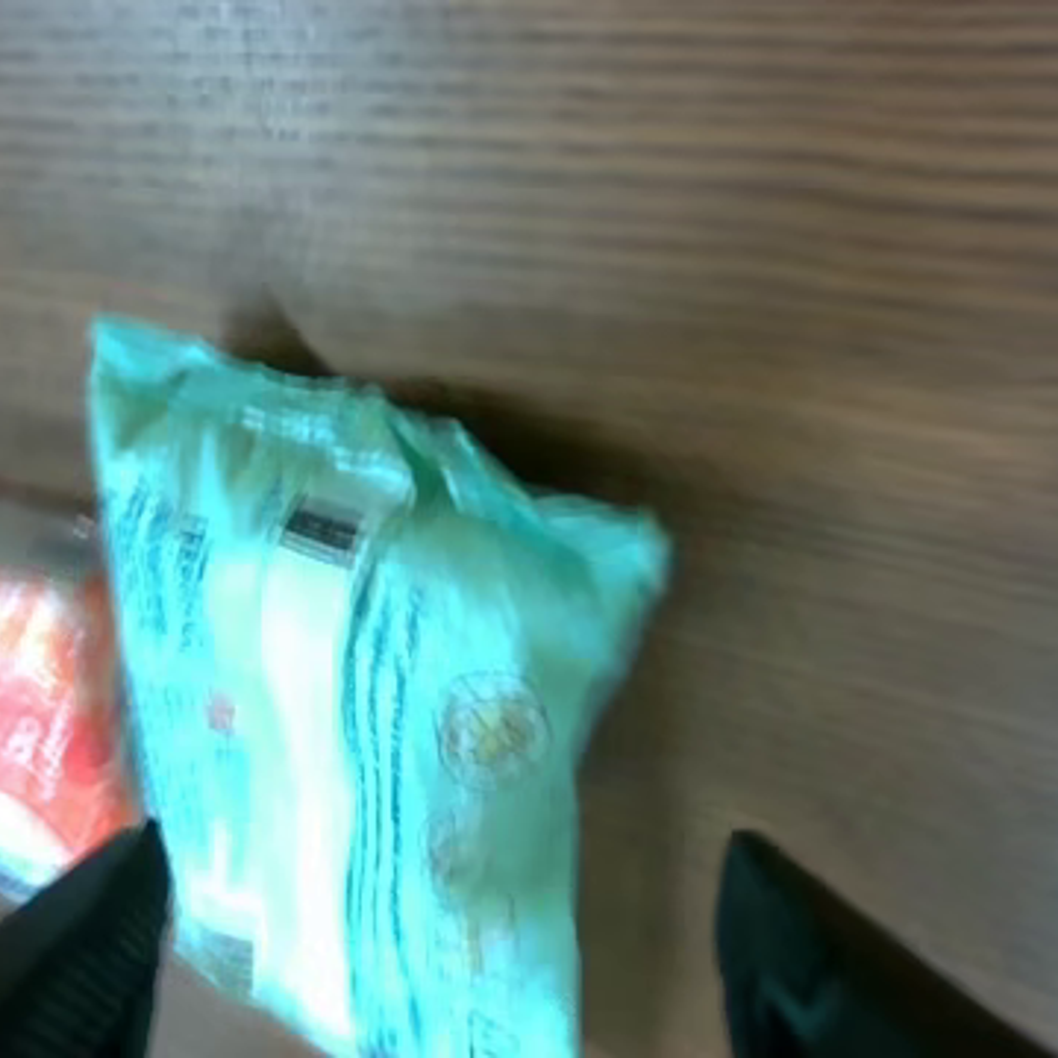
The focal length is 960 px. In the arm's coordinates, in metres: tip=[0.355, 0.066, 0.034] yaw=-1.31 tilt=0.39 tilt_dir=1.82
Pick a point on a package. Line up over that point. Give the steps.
Package: pixel (380, 612)
Going straight down, the gripper lands at: (488, 787)
Offset right in the picture ~ -0.014 m
Offset up in the picture ~ 0.019 m
Picture right, in the arm's axes = (cos(yaw), sin(yaw)) = (cos(-1.31), sin(-1.31)) = (0.258, -0.966)
Picture up, in the arm's axes = (-sin(yaw), cos(yaw)) = (0.966, 0.258)
Move = offset right * picture right + offset up * picture up = -0.014 * (0.258, -0.966) + 0.019 * (0.966, 0.258) = (0.015, 0.018) m
Target = tip + move = (0.355, 0.066) + (0.015, 0.018) = (0.370, 0.084) m
Distance to move = sqrt(0.015**2 + 0.018**2) = 0.023 m
Lined up before moving (within 0.02 m)? 0.023 >= 0.02, so no
